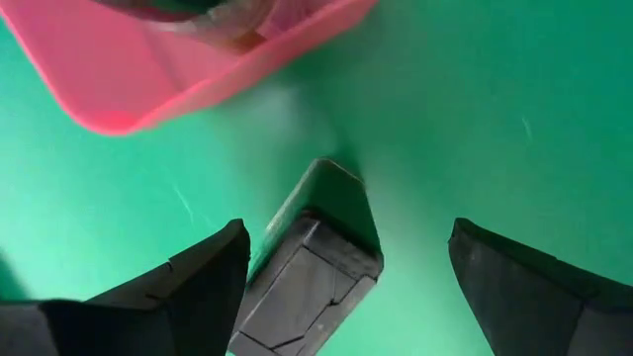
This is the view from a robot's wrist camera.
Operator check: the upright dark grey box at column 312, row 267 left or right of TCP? Left.
